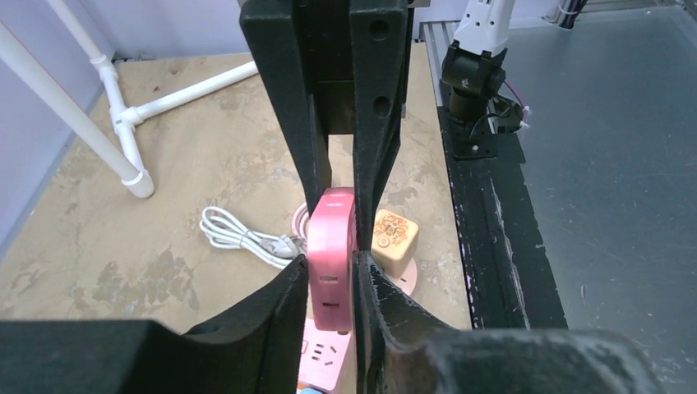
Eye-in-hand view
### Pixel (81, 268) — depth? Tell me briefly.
From where the picture was taken, pixel (81, 268) is about 0.530 m away.

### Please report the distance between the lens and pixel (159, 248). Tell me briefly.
Measured from the camera, pixel (159, 248) is 0.538 m away.

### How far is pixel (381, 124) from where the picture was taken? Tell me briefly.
Pixel (381, 124) appears at a camera distance of 0.155 m.

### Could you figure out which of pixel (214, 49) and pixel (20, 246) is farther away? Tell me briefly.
Of pixel (214, 49) and pixel (20, 246), the one sitting further away is pixel (214, 49).

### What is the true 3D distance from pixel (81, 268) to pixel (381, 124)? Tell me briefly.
In the real scene, pixel (81, 268) and pixel (381, 124) are separated by 0.584 m, point to point.

